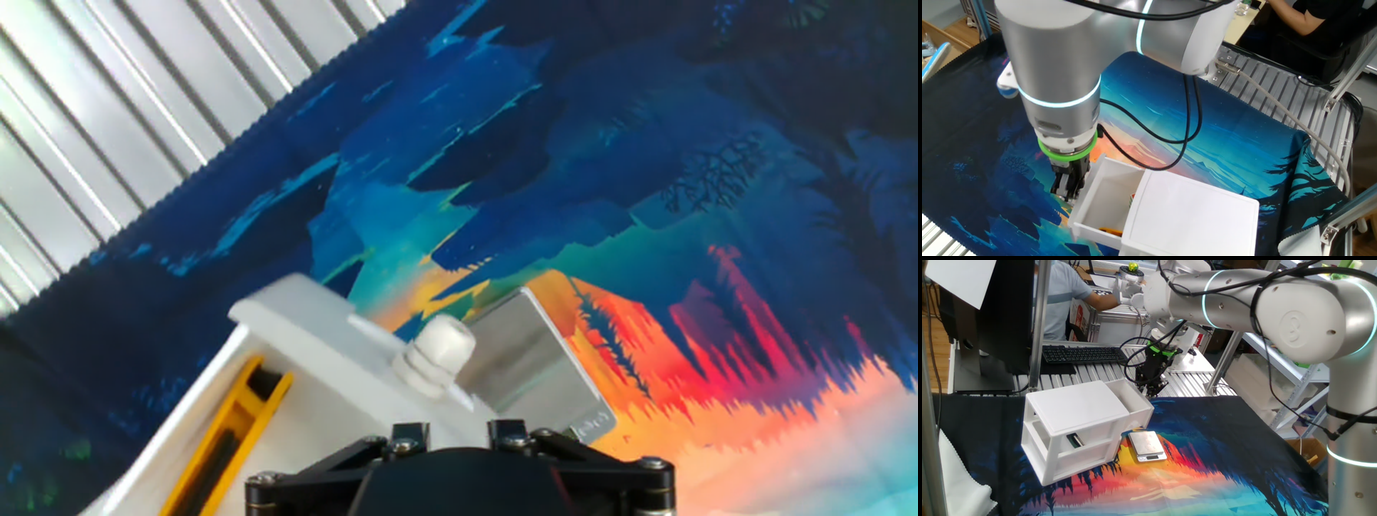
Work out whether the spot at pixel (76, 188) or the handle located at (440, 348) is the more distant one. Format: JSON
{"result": "spot at pixel (76, 188)"}
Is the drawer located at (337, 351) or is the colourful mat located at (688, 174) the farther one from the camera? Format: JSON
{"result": "colourful mat"}
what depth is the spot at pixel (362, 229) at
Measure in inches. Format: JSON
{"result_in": 17.0}
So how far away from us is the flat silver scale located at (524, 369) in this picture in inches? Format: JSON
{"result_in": 17.0}
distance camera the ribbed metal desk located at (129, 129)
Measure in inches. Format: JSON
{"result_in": 16.6}
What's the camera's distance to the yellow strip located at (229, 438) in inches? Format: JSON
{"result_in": 13.0}
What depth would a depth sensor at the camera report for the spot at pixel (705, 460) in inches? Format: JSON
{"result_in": 17.8}
